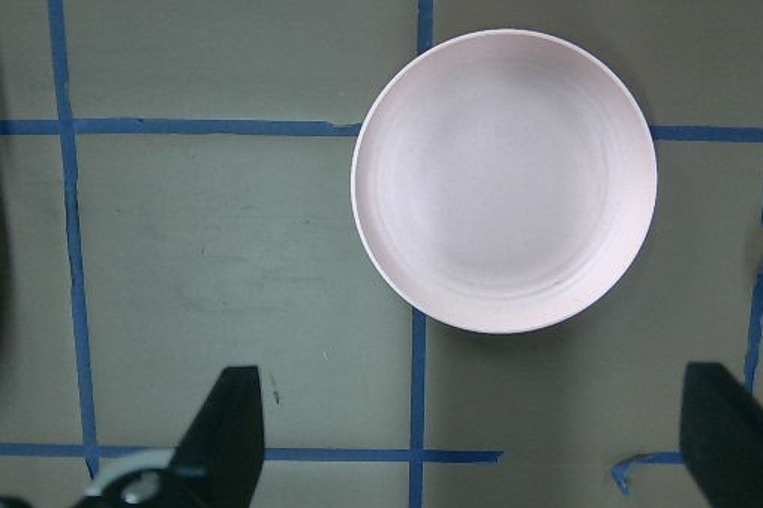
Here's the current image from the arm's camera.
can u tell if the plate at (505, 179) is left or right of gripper right
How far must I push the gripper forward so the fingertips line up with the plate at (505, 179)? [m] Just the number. 0.318
